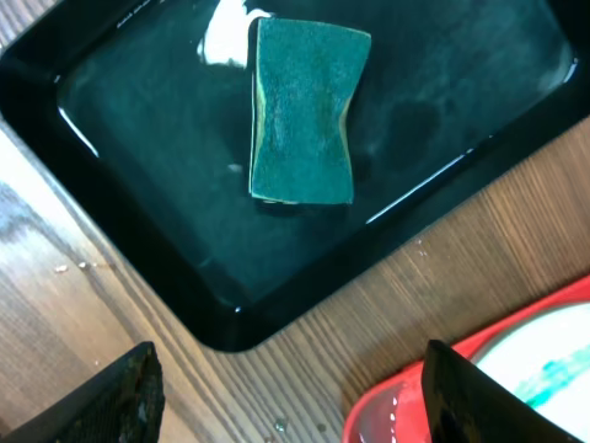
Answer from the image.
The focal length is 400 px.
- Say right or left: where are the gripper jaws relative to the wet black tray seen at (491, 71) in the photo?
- left
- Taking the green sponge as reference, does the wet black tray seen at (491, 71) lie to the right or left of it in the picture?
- right
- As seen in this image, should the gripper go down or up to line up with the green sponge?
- up
